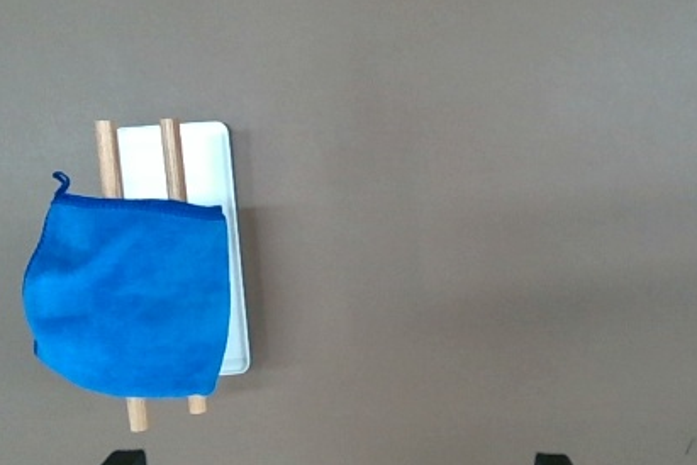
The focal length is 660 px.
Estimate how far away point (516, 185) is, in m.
0.646
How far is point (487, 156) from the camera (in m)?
0.640
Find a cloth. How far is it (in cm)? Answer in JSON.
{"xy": [126, 284], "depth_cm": 48.0}
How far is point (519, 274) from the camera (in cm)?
65.5
